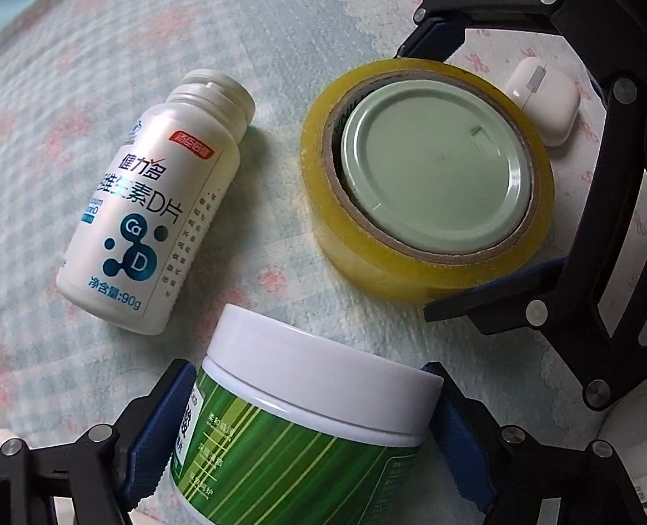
Quick one: depth of the white lid at (x=319, y=373)? I need it in centimeters.
~6.7 cm

How far is the white calcium tablet bottle at (x=148, y=214) from me, looking through this camera? I need it in centimeters.
~10.3 cm

Check whether the distance from the camera to the white earbud case at (x=547, y=97) exceeds 6 cm.
Yes

Straight-line distance, the white calcium tablet bottle at (x=148, y=214) to the white earbud case at (x=547, y=97)? I need it in centimeters.
~19.7 cm

The roll at (x=347, y=236) is less than 20 cm from camera, true?
Yes

Please tell me whether the spot at (x=447, y=433) or the spot at (x=230, y=60) is farther from the camera.
The spot at (x=230, y=60)

Depth ordering question: the spot at (x=110, y=158) in front of the spot at (x=541, y=157) relative to the camera?
No

What's farther from the viewpoint: the spot at (x=220, y=185) or the spot at (x=525, y=67)?
The spot at (x=525, y=67)

